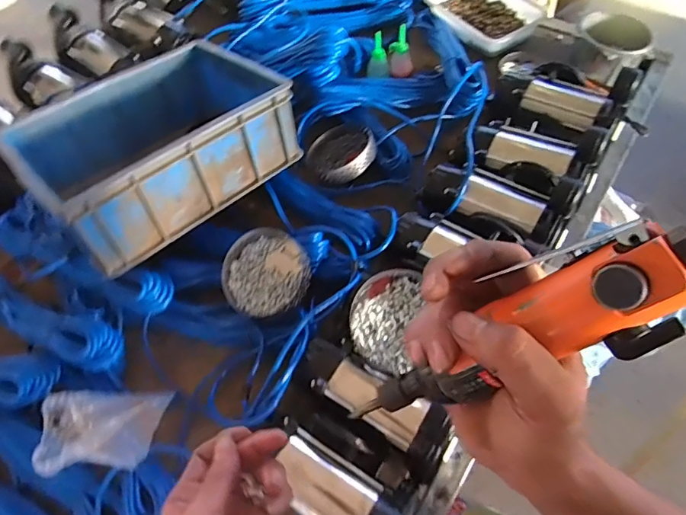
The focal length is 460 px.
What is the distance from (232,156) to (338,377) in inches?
15.45

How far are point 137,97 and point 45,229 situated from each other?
29.7cm

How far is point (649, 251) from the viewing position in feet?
0.596

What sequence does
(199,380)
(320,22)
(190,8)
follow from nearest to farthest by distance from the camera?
1. (199,380)
2. (320,22)
3. (190,8)

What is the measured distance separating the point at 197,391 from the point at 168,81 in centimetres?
59.9

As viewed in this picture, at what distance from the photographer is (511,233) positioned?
0.721 metres

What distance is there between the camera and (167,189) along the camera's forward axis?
2.284 feet

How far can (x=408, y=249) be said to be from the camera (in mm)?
729

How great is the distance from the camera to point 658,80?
104.6cm

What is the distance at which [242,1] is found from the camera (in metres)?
1.149

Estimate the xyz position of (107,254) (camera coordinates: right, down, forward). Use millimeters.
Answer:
(-345, -4, 679)

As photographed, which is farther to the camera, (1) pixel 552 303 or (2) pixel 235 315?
(2) pixel 235 315

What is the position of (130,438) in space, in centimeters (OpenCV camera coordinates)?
(-28.8, 24.5, 62.9)

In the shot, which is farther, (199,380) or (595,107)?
(595,107)

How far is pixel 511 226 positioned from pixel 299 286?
34.4 centimetres

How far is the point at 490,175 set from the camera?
81.0cm

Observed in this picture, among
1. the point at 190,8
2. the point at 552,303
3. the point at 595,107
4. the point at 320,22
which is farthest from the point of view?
the point at 190,8

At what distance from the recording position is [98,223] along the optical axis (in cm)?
65.0

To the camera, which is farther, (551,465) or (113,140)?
(113,140)

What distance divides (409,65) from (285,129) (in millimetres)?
434

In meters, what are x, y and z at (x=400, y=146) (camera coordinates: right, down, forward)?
(0.111, -0.214, 0.894)

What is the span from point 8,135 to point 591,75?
113.2cm

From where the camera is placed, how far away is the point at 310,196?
862 millimetres
